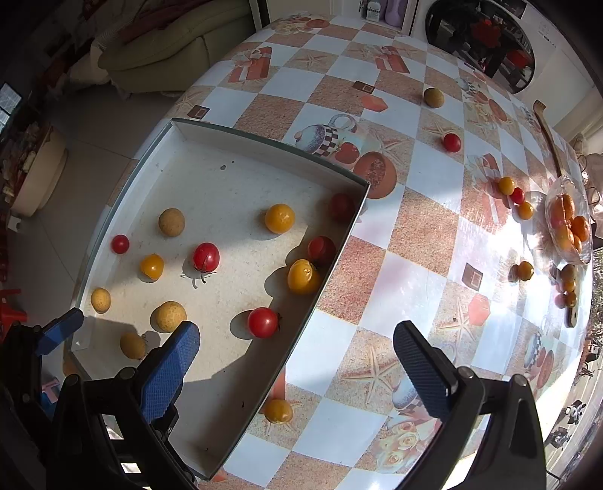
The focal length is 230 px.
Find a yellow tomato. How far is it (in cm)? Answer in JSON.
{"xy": [302, 278], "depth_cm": 15.9}
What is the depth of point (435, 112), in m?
0.208
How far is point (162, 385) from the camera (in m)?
0.069
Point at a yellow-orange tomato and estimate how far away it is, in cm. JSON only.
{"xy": [151, 266], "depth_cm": 17.3}
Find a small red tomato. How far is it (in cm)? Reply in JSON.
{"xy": [262, 320], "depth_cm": 15.8}
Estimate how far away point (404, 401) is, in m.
0.157
